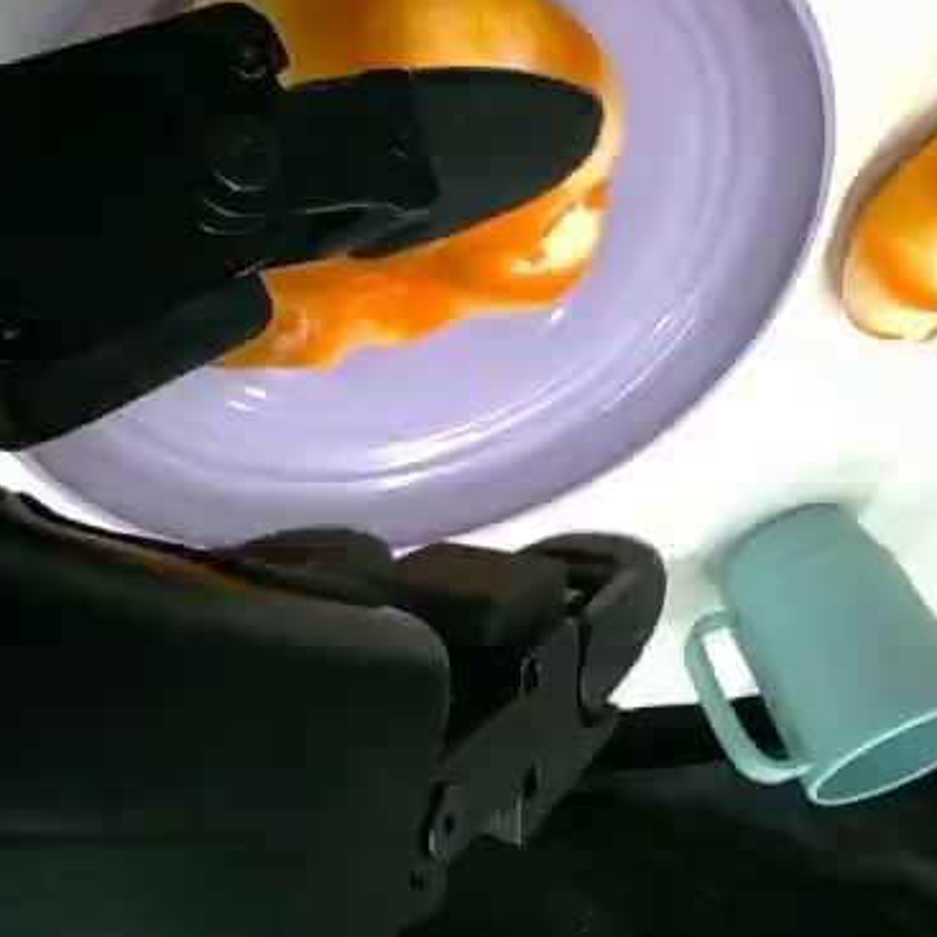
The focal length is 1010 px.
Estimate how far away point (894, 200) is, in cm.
26.5
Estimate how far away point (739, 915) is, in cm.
78.9
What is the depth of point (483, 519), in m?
0.294
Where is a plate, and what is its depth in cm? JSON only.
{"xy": [450, 432], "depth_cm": 28.5}
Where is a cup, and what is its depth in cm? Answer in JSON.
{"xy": [874, 700], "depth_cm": 34.6}
